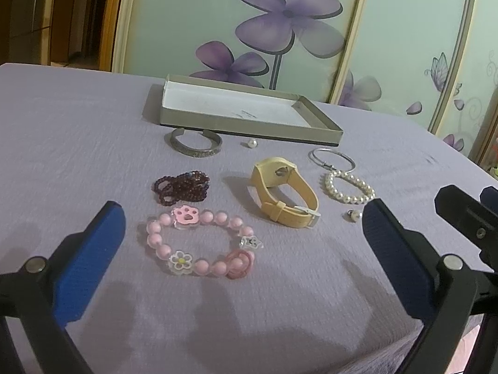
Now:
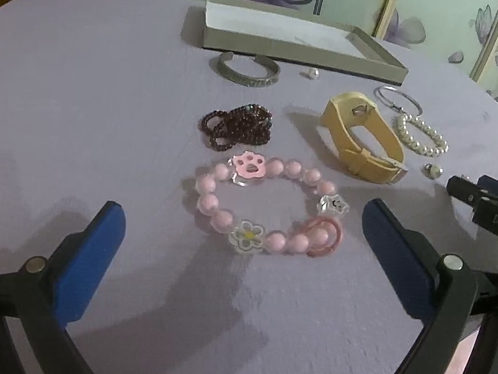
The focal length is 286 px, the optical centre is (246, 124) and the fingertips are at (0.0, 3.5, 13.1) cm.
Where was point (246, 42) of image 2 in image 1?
[195, 119]
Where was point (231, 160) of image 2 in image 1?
[173, 211]
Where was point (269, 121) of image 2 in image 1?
[207, 183]
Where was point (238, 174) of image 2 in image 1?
[177, 221]
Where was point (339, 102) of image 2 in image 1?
[262, 166]
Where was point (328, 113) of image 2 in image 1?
[254, 175]
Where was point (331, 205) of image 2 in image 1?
[248, 242]
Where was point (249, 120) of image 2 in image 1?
[189, 183]
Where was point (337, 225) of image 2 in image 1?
[250, 256]
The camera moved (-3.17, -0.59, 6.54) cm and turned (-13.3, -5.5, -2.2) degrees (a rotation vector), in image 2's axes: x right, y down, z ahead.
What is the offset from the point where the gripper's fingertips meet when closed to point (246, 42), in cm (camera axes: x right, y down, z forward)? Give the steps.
Same point in image 1: (195, 119)
Lens distortion: small
With the camera's turn undone = (195, 119) rotated by (13.3, 5.5, 2.2) degrees = (223, 50)
Parallax in x = 223 − 246 = -23 px
Pixels from centre = 223 − 246 = -23 px
Depth = (focal length × move right − pixels from centre × move ahead) ÷ parallax = (286 × (-3.17) − (-23) × 6.54) ÷ (-23) = (-906.62 − (-150.42)) ÷ (-23) = -756.2 ÷ (-23) = 32.9 cm
Right of the camera ≈ 0.0 cm
Down from the camera ≈ -9.8 cm
Offset = (right, down, depth) − fingertips = (0.0, -9.8, 32.9) − (0.0, 3.5, 13.1) = (0.0, -13.3, 19.8) cm
Between the fingers? no
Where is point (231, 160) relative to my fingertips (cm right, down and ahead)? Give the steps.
Same point in image 1: (173, 211)
Lens distortion: too large to triangulate
Estimated depth ≈ 17.6 cm
Right of the camera = (x − centre x) × depth ÷ focal length = (231 − 246) × 17.6 ÷ 286 = -0.9 cm
Down from the camera = (y − centre y) × depth ÷ focal length = (160 − 124) × 17.6 ÷ 286 = 2.2 cm
Offset = (right, down, depth) − fingertips = (-0.9, 2.2, 17.6) − (0.0, 3.5, 13.1) = (-0.9, -1.3, 4.5) cm
Between the fingers? no
